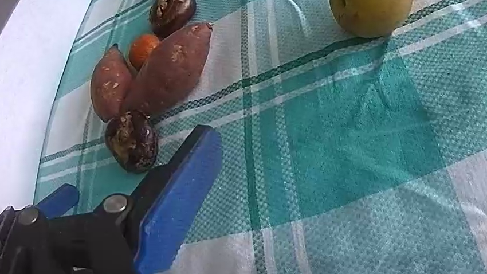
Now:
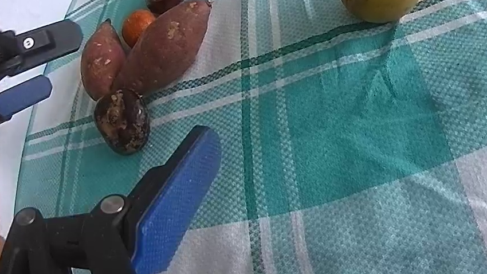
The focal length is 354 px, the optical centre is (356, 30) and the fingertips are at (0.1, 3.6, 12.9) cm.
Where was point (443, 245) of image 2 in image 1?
[437, 249]
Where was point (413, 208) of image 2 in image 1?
[407, 215]
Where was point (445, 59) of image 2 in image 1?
[436, 69]
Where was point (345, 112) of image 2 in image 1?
[341, 125]
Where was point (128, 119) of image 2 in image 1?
[137, 139]
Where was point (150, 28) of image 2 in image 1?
[155, 52]
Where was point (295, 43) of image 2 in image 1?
[293, 61]
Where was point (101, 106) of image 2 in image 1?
[111, 127]
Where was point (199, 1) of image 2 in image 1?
[200, 24]
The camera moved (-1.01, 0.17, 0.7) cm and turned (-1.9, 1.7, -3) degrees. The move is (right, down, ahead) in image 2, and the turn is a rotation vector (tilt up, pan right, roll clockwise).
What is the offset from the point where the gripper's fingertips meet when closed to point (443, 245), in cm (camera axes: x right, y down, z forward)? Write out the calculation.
Same point in image 1: (437, 249)
Lens distortion: too large to triangulate
Depth ≈ 12.2 cm
Right of the camera ≈ 3.6 cm
Down from the camera ≈ 8.8 cm
Offset = (right, down, depth) − fingertips = (3.6, 8.8, 12.2) − (0.1, 3.6, 12.9) = (3.5, 5.2, -0.7) cm
Would closing now pinch that exact spot? no
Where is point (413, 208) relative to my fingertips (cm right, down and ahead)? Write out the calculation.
Same point in image 1: (407, 215)
Lens distortion: noticeable, but triangulation still works here
Without the rotation = (407, 215) rotated by (1.9, -1.7, 3) degrees = (386, 202)
Shift in x = 386 − 413 = -27 px
Pixels from centre = 386 − 356 = 30 px
Depth = (focal length × move right − pixels from centre × move ahead) ÷ shift = (354 × (-1.01) − 30 × 0.7) ÷ (-27) = (-357.54 − 21) ÷ (-27) = -378.54 ÷ (-27) = 14.0 cm
Right of the camera ≈ 2.5 cm
Down from the camera ≈ 7.9 cm
Offset = (right, down, depth) − fingertips = (2.5, 7.9, 14.0) − (0.1, 3.6, 12.9) = (2.4, 4.3, 1.1) cm
Would closing now pinch that exact spot? no
